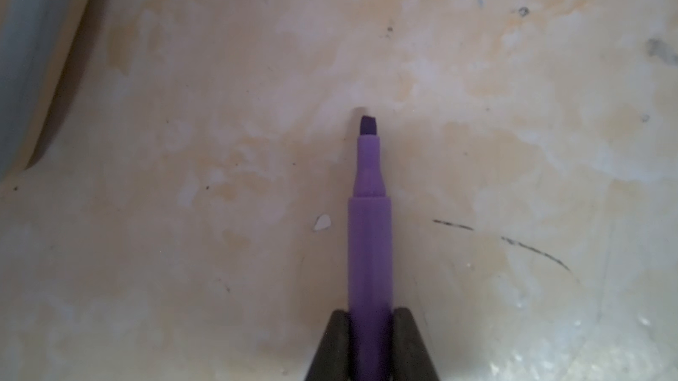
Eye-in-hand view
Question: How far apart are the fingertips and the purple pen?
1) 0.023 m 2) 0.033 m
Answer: 1

